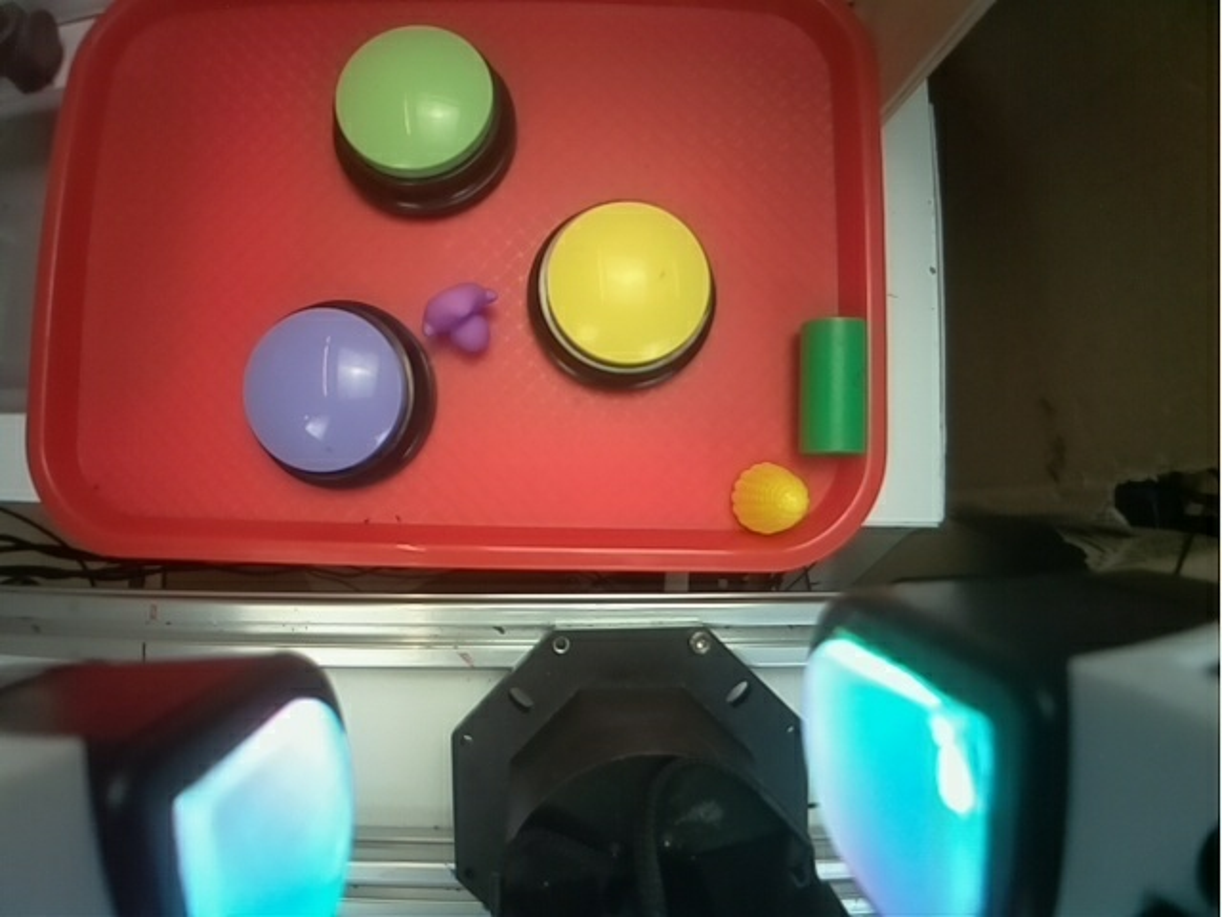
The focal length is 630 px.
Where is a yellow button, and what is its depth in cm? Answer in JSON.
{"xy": [621, 287], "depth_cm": 26.6}
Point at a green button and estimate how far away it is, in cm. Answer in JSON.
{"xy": [419, 104], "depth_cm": 26.9}
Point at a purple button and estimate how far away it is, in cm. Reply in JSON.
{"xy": [337, 394], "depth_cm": 26.5}
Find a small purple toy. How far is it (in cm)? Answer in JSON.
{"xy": [463, 318], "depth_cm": 27.2}
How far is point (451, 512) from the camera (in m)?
0.30
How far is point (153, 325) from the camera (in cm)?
29.3
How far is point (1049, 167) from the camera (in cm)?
29.4
